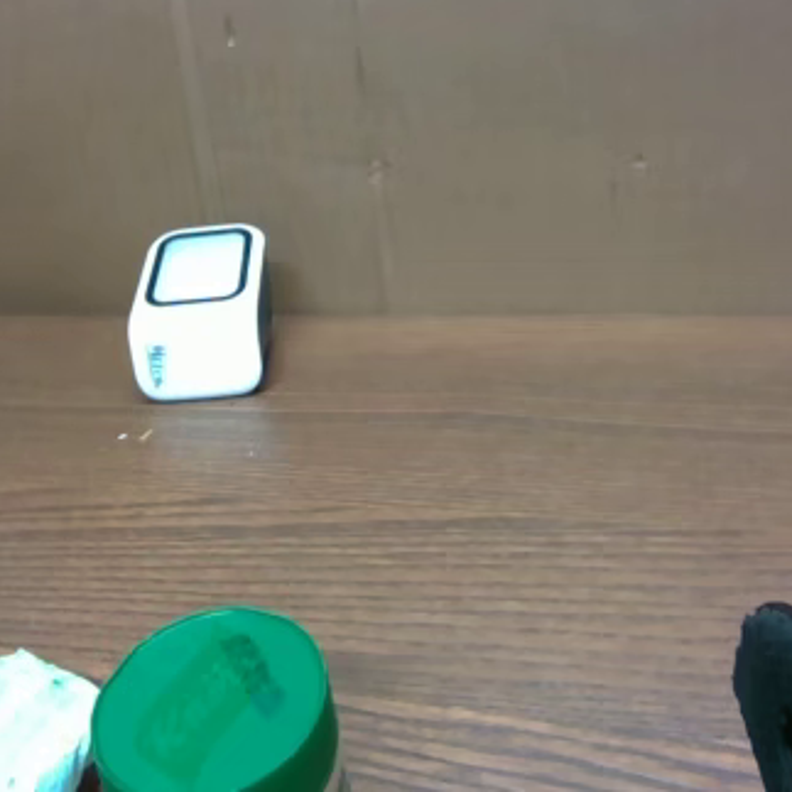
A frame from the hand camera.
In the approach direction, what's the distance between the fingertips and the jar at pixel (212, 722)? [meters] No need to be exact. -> 0.08 meters from the fingertips.
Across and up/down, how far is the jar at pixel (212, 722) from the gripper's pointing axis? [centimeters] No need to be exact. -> It's 4 centimeters left and 11 centimeters down in the gripper's frame.
